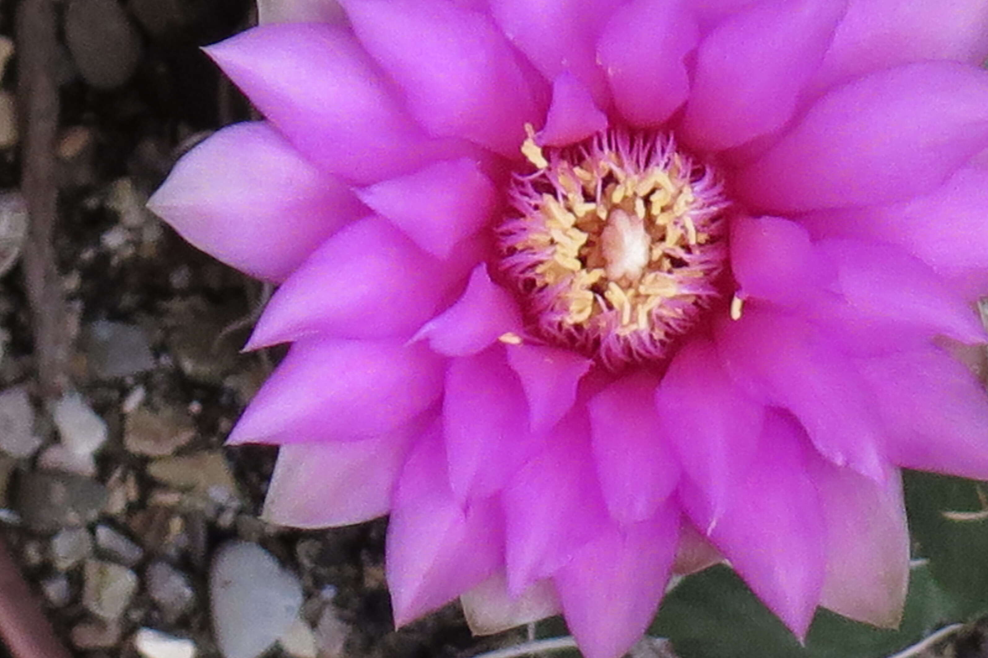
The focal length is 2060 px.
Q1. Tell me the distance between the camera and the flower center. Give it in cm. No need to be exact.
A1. 12

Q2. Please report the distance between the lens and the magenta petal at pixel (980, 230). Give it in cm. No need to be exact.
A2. 11

